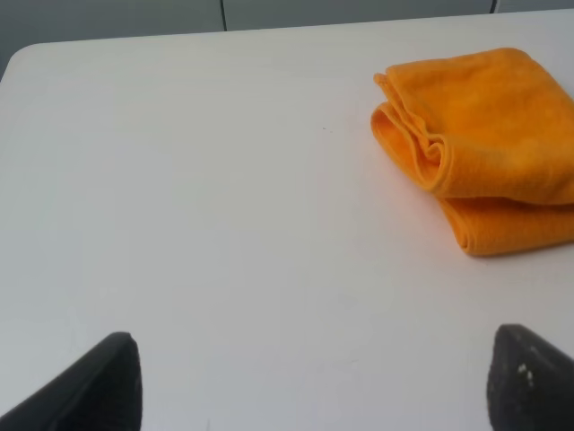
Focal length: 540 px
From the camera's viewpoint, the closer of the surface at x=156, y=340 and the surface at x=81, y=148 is the surface at x=156, y=340.
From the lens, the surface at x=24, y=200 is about 0.496 m away.
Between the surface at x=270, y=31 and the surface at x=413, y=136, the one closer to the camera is the surface at x=413, y=136.
